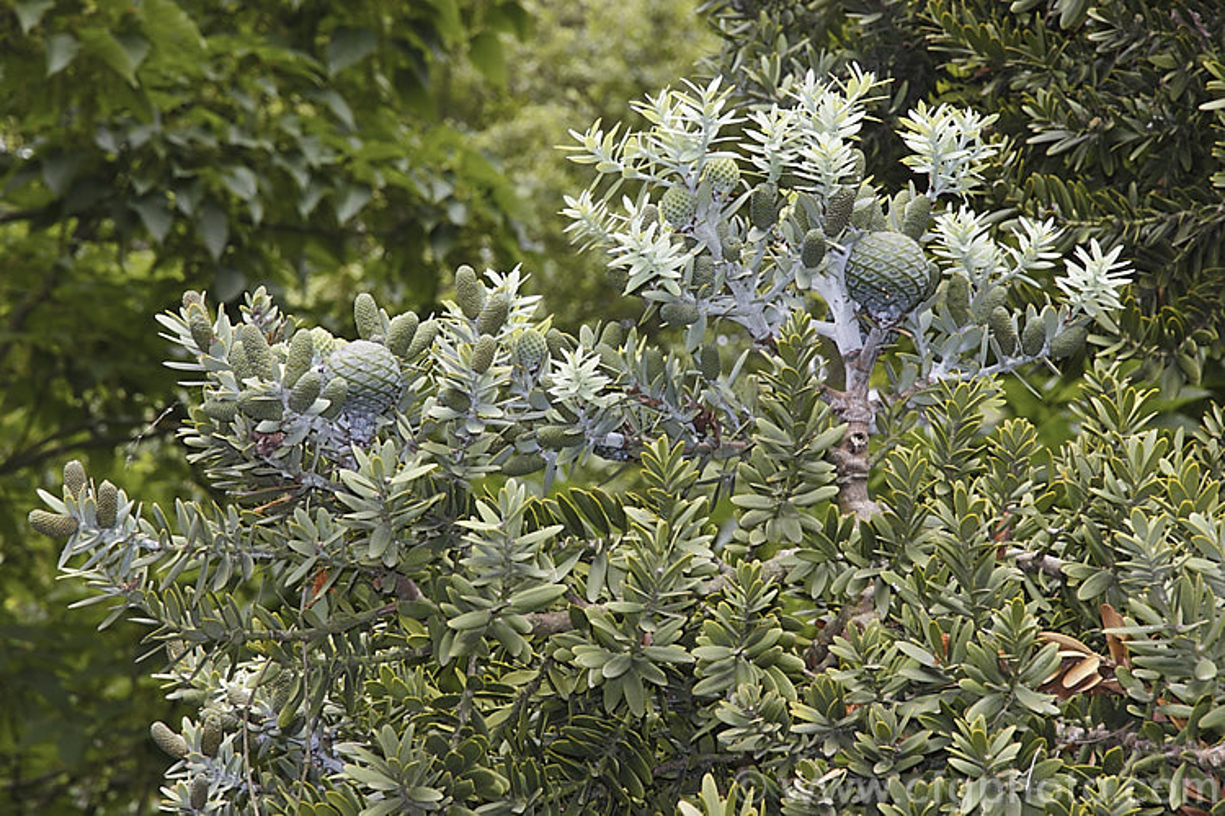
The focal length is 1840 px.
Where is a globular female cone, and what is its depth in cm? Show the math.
Position in the image: (887, 274)
Edge pixels: (882, 232), (892, 319)
Size in the image = √((892 - 882)² + (319 - 232)²) = 88 px
True size ≈ 6.5 cm
Distance = focal length × true size / size in the image = 1840 × 6.5 / 88 = 135.9 cm
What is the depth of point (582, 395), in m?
1.313
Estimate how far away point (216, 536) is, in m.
1.352
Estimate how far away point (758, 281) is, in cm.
140.9
